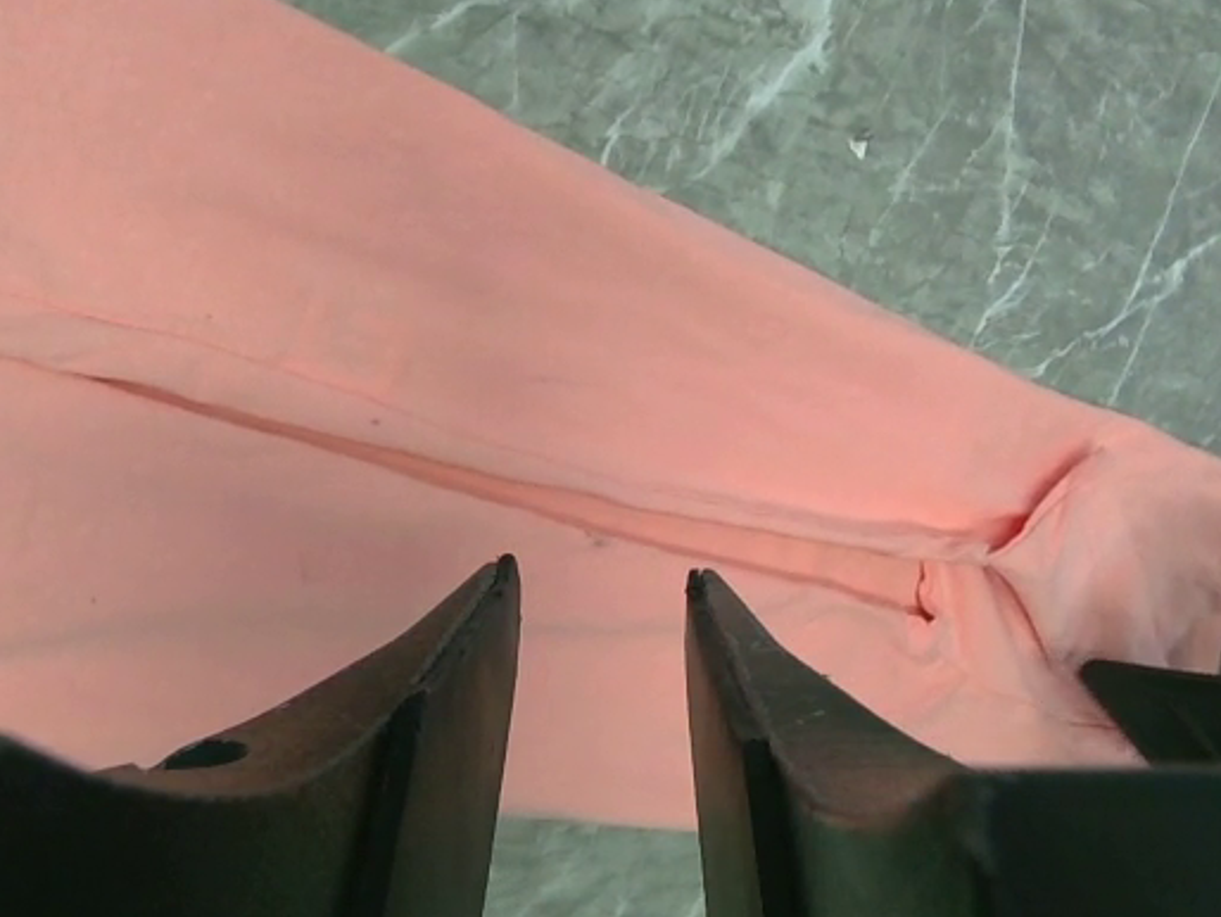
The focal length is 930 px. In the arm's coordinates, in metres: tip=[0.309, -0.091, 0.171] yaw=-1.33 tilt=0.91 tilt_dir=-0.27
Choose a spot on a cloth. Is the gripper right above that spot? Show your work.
Cloth: pixel (269, 338)
Where the gripper would land: (347, 476)
Offset right in the image ≈ -0.022 m
Offset up in the image ≈ 0.041 m
Image right, in the arm's axes = (cos(yaw), sin(yaw)) = (cos(-1.33), sin(-1.33)) = (0.238, -0.971)
Image up, in the arm's axes = (-sin(yaw), cos(yaw)) = (0.971, 0.238)
Move = offset right × image right + offset up × image up = -0.022 × (0.238, -0.971) + 0.041 × (0.971, 0.238) = (0.035, 0.031) m
New position = tip + move = (0.309, -0.091) + (0.035, 0.031) = (0.344, -0.060) m
Length of the move = √(0.035² + 0.031²) = 0.047 m
Lined up (within 0.02 m)? 0.047 ≥ 0.02, so no
